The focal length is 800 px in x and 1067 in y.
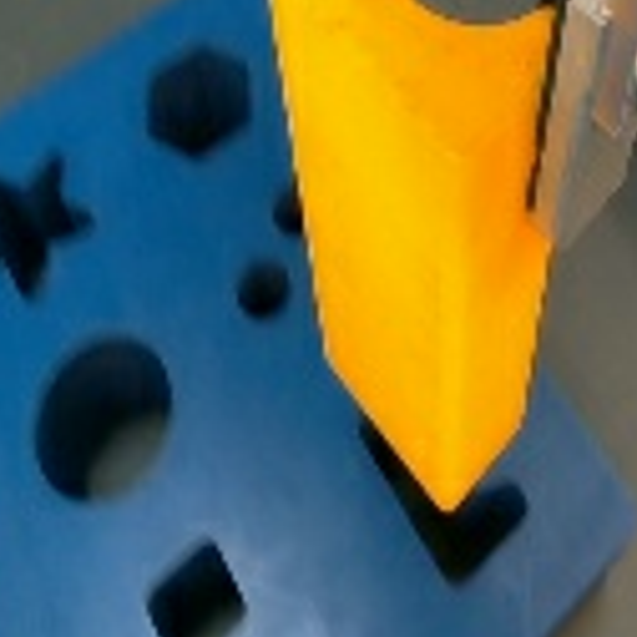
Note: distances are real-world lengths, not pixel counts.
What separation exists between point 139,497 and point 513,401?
125mm

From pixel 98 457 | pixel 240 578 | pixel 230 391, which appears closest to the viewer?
pixel 240 578

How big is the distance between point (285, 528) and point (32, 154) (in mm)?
144

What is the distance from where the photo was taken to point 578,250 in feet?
1.063

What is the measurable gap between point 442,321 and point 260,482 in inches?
4.87

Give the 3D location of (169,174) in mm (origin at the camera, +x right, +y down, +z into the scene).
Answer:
(-53, -39, 292)

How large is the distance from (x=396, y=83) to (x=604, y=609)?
0.207 metres

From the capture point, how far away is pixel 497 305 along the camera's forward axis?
0.142m

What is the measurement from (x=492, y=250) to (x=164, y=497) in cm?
15.1

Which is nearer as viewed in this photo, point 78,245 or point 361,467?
point 361,467

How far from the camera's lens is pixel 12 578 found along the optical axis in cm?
24.6

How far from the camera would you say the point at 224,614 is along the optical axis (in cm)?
28.2

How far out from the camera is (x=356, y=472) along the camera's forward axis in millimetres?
247

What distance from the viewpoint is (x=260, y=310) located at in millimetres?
294

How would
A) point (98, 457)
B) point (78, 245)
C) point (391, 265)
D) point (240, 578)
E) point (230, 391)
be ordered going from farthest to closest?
point (98, 457)
point (78, 245)
point (230, 391)
point (240, 578)
point (391, 265)

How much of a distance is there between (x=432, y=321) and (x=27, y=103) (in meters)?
0.221

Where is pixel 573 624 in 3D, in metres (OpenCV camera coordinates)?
(0.089, 0.080, 0.273)

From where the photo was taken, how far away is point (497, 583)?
0.761 ft

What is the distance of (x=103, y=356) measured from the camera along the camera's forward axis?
27.9cm

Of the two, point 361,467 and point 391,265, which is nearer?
point 391,265

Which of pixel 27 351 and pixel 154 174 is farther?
pixel 154 174

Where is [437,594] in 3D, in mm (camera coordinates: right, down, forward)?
(35, 60, 233)

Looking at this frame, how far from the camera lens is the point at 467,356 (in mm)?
145
